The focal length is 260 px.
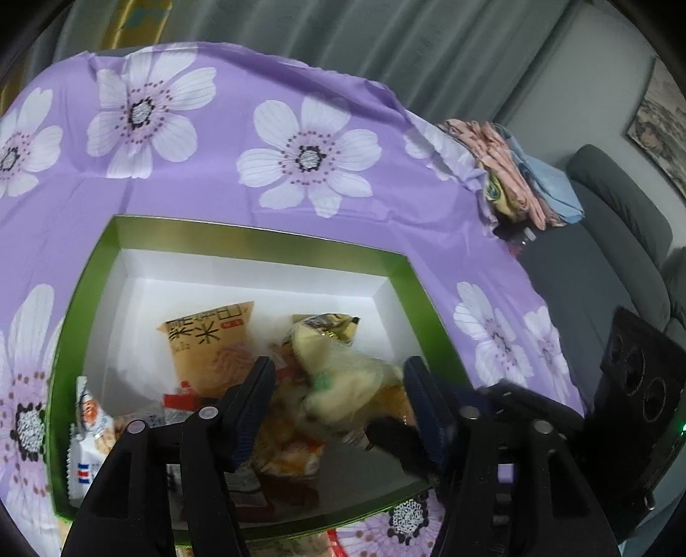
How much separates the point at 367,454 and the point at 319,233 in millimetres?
265

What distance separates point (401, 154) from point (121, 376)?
516mm

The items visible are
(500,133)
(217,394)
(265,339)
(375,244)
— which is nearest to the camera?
(217,394)

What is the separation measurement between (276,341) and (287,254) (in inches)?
2.93

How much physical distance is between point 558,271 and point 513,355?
0.379m

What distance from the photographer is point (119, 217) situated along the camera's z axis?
137 millimetres

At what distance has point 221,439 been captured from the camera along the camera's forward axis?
0.069 m

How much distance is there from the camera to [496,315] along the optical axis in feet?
1.456

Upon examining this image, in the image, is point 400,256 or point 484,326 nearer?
point 400,256

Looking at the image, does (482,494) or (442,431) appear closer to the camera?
(482,494)

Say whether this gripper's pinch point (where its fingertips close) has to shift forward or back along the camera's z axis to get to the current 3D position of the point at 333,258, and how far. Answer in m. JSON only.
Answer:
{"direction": "forward", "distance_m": 0.105}

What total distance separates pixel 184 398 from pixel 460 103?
131.2 centimetres

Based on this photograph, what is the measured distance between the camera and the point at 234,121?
317 millimetres

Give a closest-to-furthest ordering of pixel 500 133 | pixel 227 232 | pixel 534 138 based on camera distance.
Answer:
pixel 227 232 → pixel 500 133 → pixel 534 138

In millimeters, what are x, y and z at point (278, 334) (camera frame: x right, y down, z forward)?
(-54, 36, 222)

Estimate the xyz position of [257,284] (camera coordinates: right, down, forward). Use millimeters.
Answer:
(-76, -8, 234)

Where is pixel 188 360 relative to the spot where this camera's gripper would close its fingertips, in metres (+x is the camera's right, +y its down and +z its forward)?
(-0.098, 0.009, 0.016)

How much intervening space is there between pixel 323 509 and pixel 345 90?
20.37 inches

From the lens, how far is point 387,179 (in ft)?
1.442

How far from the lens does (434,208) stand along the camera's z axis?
0.466m

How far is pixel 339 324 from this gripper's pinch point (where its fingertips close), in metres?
0.070

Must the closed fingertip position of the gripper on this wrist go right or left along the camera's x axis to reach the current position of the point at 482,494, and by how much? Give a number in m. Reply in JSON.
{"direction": "right", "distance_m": 0.035}

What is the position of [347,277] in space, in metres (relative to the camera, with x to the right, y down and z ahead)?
(0.007, -0.015, 0.262)

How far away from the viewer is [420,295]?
235 millimetres

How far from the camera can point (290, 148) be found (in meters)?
0.378

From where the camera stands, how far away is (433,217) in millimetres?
470

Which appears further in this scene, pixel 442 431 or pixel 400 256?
pixel 400 256
